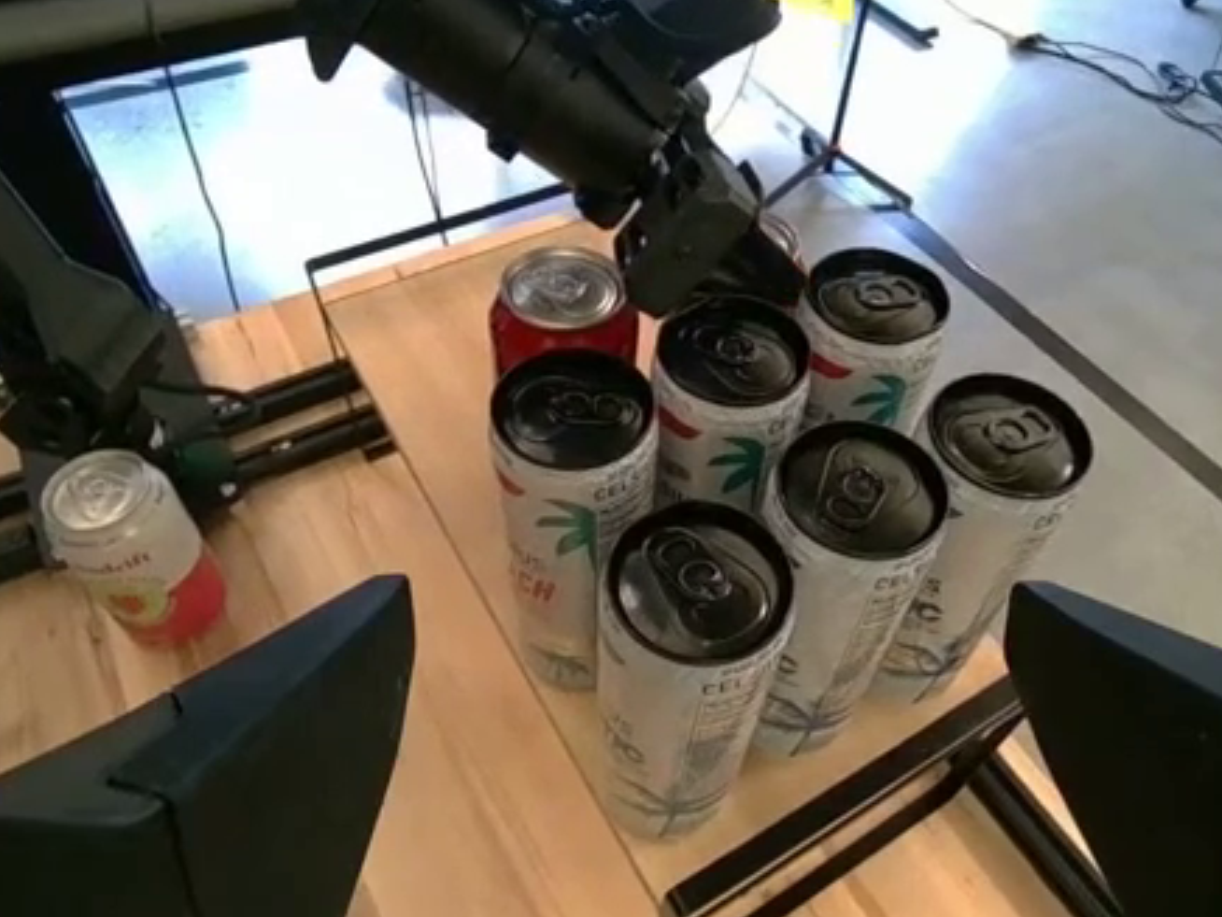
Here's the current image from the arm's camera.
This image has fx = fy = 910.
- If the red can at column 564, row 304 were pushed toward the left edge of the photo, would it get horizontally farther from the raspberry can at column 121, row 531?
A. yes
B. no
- B. no
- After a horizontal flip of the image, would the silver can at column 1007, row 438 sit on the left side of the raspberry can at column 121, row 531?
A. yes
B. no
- A. yes
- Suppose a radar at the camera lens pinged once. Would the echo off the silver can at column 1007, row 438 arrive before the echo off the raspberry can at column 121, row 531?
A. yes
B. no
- A. yes
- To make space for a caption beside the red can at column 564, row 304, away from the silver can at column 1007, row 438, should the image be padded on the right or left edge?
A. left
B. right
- A. left
